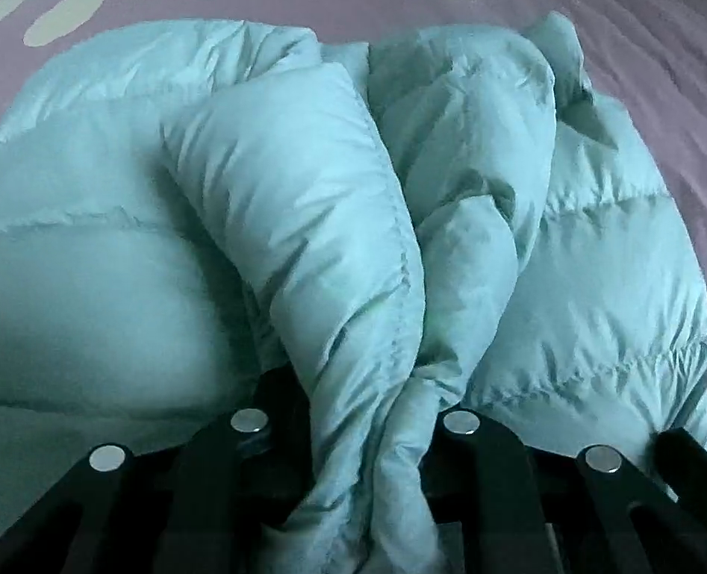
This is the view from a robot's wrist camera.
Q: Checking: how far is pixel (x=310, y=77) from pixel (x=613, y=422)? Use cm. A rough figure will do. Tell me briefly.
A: The Euclidean distance from pixel (x=310, y=77) to pixel (x=613, y=422) measures 12 cm.
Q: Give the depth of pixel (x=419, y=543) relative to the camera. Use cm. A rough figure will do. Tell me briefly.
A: Pixel (x=419, y=543) is at a depth of 7 cm.
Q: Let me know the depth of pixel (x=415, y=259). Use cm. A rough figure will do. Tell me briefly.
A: Pixel (x=415, y=259) appears at a camera distance of 10 cm.
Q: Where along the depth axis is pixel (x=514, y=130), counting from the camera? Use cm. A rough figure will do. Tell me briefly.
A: In camera coordinates, pixel (x=514, y=130) has a depth of 11 cm.
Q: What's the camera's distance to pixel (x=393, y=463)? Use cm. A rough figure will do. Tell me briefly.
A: From the lens, pixel (x=393, y=463) is about 8 cm away.
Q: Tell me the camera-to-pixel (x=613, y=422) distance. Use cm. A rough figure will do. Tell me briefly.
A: The depth of pixel (x=613, y=422) is 10 cm.
